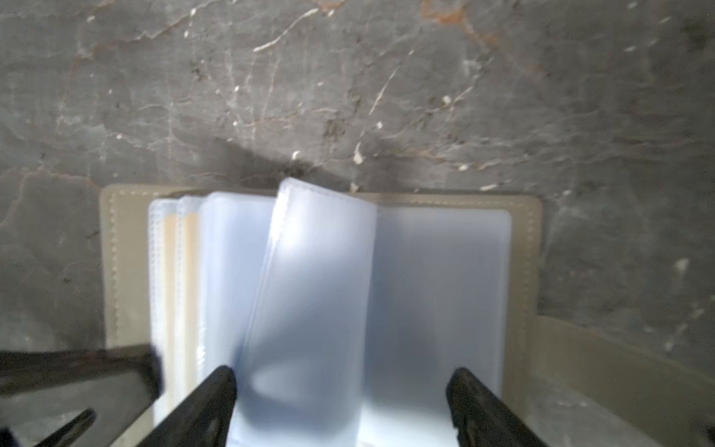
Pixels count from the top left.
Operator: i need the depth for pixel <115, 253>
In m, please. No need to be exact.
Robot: Approximately 0.14 meters
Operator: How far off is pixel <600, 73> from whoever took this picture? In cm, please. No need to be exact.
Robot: Approximately 10 centimeters
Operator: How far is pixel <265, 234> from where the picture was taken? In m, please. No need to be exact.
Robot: Approximately 0.09 meters
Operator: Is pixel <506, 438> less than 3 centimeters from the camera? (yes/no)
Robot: No
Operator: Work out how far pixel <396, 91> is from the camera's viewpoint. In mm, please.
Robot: Approximately 109 millimeters
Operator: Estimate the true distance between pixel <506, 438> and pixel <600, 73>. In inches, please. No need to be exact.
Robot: Approximately 4 inches
